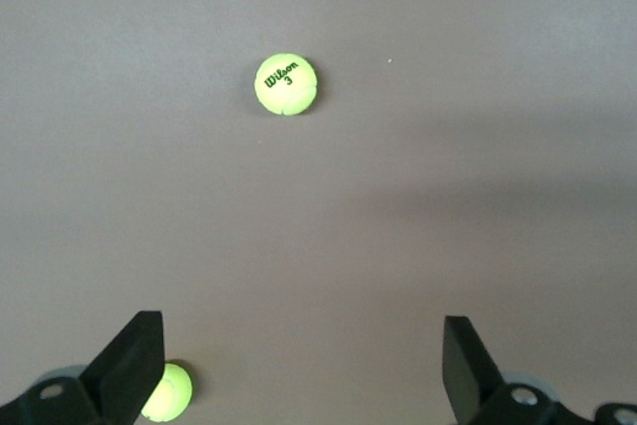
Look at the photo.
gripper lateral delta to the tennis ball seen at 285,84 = 4.2 cm left
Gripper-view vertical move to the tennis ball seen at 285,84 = Up
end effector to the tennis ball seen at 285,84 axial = 35.2 cm
